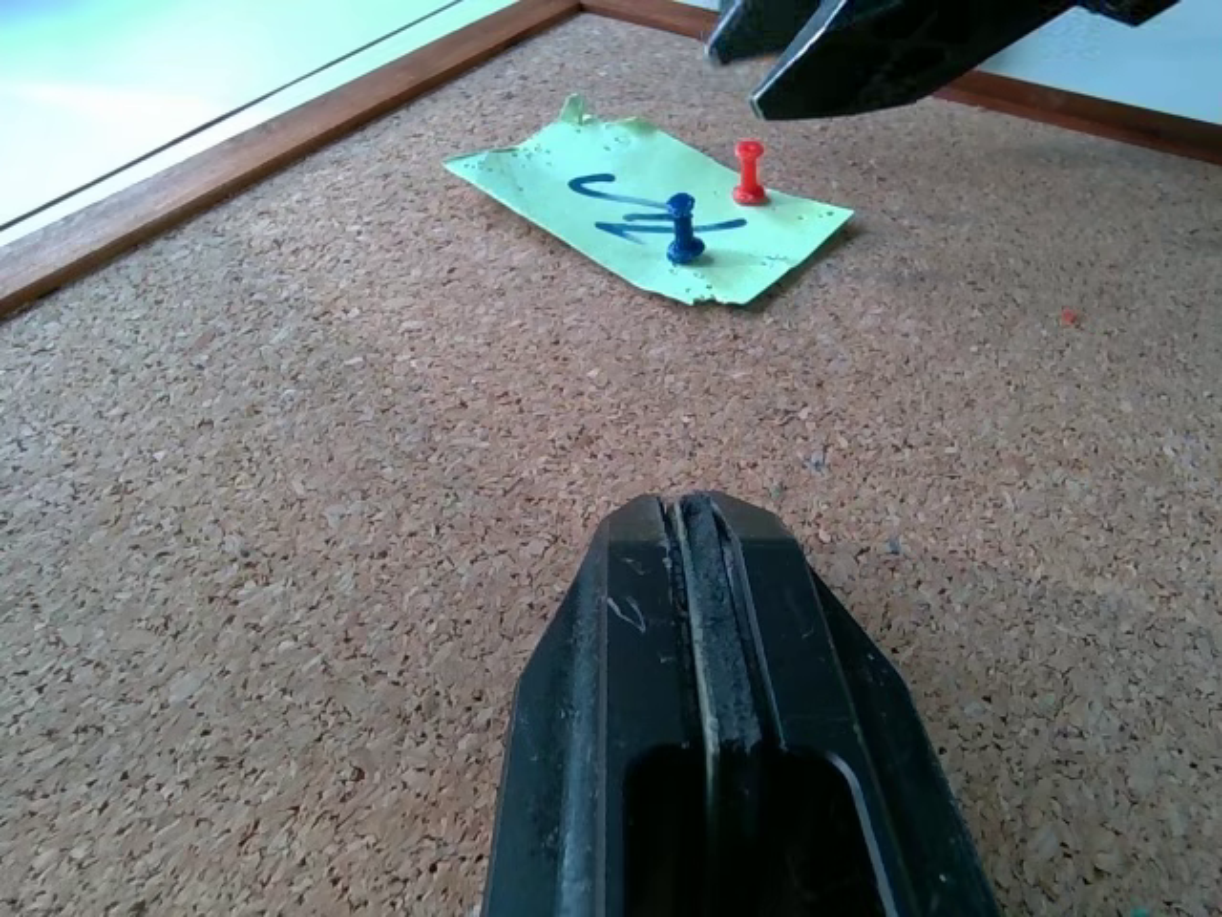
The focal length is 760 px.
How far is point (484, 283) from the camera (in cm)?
15.2
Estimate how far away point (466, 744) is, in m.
0.091
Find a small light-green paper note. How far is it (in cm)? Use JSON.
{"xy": [527, 176], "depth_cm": 17.8}
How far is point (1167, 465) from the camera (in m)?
0.121
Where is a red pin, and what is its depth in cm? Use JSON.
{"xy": [749, 191], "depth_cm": 17.2}
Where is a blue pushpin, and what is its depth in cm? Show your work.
Position in the image: (684, 249)
Edges: (685, 193), (685, 262)
Size in pixels = 262 − 193 = 69 px
Actual size ≈ 1.4 cm
Depth = focal length × actual size / size in pixels = 760 × 1.4 / 69 = 15.4 cm
